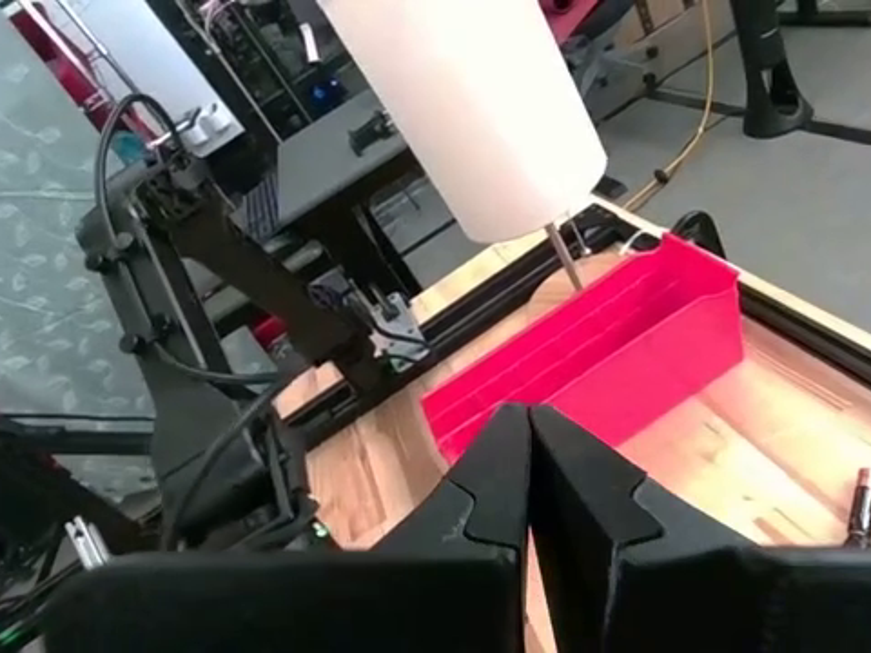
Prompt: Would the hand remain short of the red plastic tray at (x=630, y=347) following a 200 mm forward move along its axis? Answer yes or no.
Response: yes

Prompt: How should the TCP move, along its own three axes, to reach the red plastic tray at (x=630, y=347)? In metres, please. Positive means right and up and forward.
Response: +0.107, -0.121, +0.339

